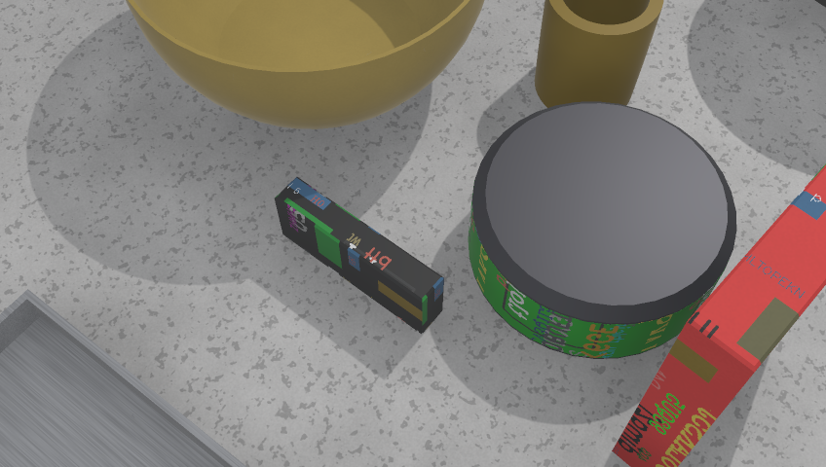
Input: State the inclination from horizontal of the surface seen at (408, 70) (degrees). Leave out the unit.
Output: 83
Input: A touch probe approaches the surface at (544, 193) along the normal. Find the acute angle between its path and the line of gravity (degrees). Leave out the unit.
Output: 0
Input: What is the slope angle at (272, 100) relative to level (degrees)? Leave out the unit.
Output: 82
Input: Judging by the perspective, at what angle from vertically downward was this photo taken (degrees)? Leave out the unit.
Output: 31
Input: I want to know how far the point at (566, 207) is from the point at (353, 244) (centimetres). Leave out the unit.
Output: 6.9
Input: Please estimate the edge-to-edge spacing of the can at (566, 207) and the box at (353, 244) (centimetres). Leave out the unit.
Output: 1.4
